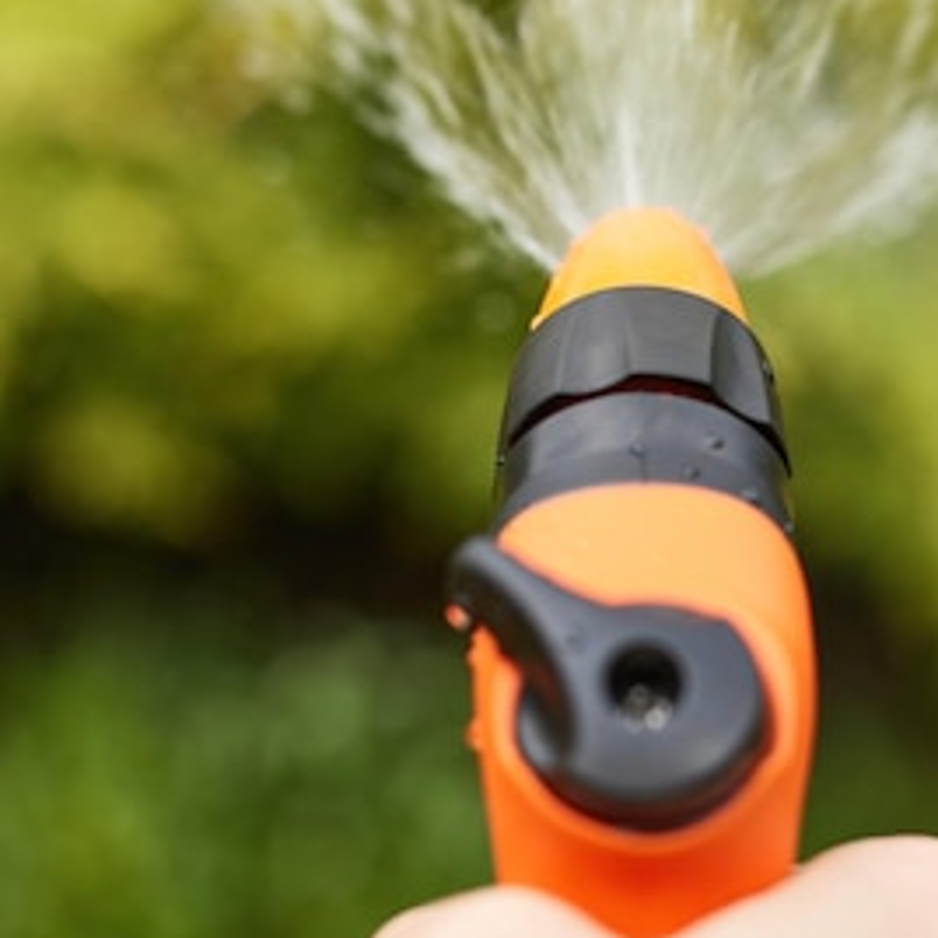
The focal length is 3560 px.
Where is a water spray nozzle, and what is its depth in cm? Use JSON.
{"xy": [638, 589], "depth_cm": 47.1}
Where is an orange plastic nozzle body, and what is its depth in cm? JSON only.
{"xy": [680, 575], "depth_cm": 47.6}
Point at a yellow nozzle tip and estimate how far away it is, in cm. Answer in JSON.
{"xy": [642, 260], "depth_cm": 52.8}
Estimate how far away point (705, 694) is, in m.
0.46
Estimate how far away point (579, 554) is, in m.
0.48
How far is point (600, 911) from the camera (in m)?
0.47
